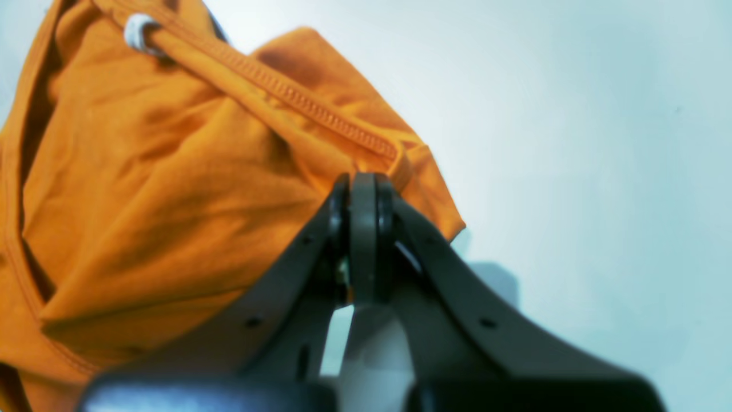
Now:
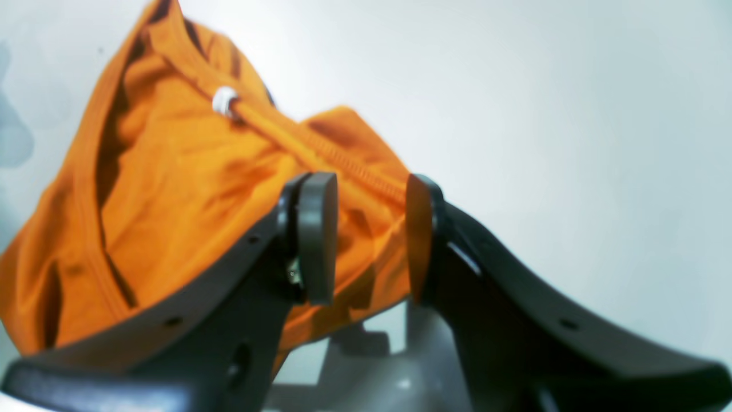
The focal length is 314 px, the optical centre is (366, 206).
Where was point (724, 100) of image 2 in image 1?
out of view
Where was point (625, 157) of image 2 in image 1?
[687, 77]
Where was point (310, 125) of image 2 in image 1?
[261, 57]
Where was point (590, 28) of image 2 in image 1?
out of view
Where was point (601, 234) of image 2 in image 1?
[656, 182]
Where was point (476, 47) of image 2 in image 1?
out of view
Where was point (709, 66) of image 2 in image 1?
out of view
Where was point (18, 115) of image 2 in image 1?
out of view
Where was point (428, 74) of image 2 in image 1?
out of view
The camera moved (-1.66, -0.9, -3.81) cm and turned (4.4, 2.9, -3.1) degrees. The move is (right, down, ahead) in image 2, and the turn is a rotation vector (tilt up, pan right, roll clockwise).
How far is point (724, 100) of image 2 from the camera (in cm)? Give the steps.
In image 1: out of view, so can't triangulate
Depth by eye: about 19.0 cm
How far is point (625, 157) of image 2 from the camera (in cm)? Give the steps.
In image 1: (687, 77)
Lens distortion: too large to triangulate
Depth by eye: about 18.3 cm
